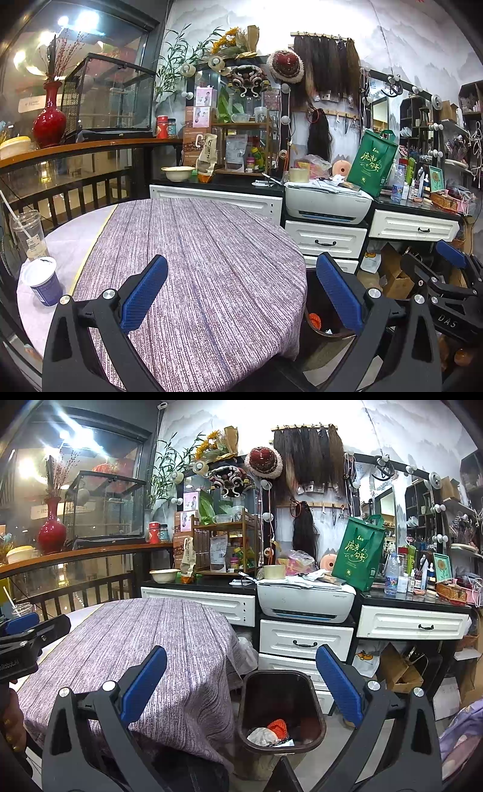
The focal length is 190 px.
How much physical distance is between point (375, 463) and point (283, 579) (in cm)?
102.8

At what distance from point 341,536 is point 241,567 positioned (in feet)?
2.193

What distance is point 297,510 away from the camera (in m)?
0.993

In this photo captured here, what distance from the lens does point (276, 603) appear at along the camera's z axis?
0.775m

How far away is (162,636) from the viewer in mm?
450

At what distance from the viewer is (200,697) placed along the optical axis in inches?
10.90

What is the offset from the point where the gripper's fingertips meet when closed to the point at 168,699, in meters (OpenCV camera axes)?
(-0.115, 0.123, 0.109)

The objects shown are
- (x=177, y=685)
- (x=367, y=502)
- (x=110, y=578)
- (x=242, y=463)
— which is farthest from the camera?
(x=110, y=578)

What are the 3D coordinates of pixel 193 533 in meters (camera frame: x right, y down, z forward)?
(-0.295, -0.376, 1.056)

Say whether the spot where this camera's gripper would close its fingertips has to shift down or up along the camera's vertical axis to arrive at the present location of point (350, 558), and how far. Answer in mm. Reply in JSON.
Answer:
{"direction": "up", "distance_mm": 208}

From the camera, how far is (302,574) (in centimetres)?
86.7

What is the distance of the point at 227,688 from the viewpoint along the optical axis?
0.364 metres

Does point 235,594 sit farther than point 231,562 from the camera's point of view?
No

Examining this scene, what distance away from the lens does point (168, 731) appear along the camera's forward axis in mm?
210

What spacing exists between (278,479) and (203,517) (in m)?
0.522

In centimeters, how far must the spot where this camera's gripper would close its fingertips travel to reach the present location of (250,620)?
73.5

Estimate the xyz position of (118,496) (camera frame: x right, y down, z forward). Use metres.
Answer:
(-1.060, -0.849, 1.153)

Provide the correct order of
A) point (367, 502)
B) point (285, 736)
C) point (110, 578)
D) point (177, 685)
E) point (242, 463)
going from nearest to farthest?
1. point (177, 685)
2. point (285, 736)
3. point (367, 502)
4. point (242, 463)
5. point (110, 578)

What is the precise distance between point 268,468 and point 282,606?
2.564 feet

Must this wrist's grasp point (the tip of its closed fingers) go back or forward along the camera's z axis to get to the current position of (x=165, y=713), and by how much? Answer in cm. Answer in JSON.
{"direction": "forward", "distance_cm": 8.7}

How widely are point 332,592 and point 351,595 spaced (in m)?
0.082

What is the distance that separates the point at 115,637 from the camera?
420mm

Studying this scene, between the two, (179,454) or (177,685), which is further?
(179,454)

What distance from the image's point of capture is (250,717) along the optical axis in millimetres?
586

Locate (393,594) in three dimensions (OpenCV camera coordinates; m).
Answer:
(0.699, -0.005, 0.651)

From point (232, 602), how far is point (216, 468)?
35.01 inches

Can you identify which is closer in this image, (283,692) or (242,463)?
(283,692)
